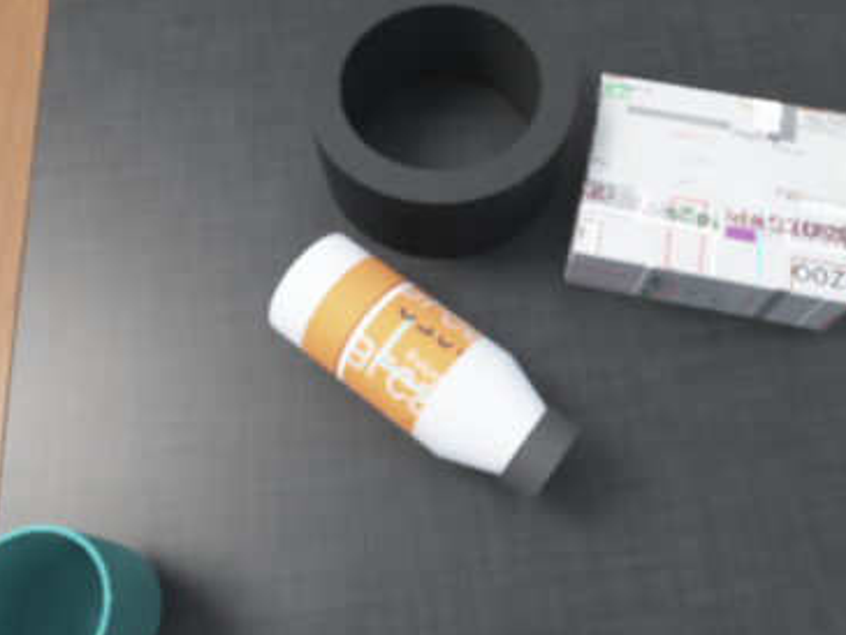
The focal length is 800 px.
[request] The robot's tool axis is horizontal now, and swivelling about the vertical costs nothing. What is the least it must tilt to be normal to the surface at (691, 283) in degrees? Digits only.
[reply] 2
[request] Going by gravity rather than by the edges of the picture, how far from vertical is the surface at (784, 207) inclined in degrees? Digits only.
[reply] 90
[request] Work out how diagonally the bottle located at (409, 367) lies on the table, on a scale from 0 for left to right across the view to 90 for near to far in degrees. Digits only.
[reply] 38
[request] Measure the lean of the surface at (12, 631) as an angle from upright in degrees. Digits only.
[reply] 4
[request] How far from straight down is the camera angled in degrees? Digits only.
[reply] 20
